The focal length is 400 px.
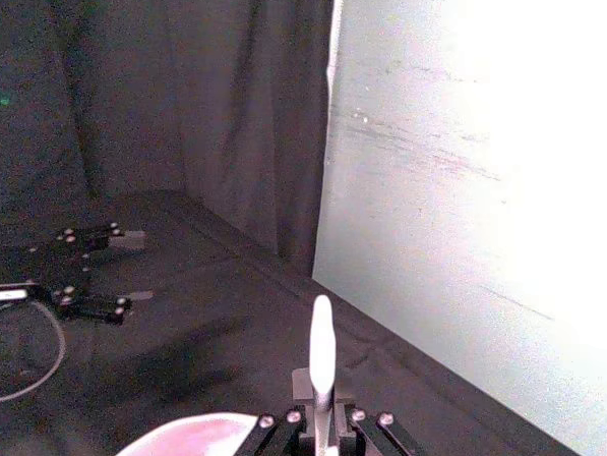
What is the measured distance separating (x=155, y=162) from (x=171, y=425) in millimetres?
649

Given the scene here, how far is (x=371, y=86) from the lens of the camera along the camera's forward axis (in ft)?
2.600

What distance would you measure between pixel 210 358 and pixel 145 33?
23.35 inches

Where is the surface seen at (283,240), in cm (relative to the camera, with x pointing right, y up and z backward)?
(-5.0, -3.1, -98.3)

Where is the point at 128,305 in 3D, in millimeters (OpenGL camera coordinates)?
(-155, -69, -350)

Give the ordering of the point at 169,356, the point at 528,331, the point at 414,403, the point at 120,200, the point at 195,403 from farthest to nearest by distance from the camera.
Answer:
the point at 120,200 → the point at 528,331 → the point at 169,356 → the point at 414,403 → the point at 195,403

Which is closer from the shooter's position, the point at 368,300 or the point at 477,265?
the point at 477,265

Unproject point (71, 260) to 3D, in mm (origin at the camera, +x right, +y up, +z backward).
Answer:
(-211, -29, -358)

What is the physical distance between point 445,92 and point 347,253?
41.5cm

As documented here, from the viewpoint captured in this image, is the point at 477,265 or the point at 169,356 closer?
the point at 169,356

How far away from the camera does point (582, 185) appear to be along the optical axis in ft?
1.887

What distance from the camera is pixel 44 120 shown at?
67.9cm

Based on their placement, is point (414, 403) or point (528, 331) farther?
point (528, 331)

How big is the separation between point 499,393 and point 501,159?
1.414 ft

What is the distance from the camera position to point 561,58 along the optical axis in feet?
1.828

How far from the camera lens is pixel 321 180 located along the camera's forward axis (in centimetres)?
91.7

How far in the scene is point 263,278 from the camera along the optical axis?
57.9 centimetres

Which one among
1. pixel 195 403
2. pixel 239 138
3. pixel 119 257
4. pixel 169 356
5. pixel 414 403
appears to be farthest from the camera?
pixel 239 138

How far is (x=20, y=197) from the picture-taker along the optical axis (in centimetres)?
70.7

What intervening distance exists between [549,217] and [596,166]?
94 mm

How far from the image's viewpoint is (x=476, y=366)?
76.5 cm

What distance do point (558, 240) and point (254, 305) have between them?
1.535 feet

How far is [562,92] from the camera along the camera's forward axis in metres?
0.565
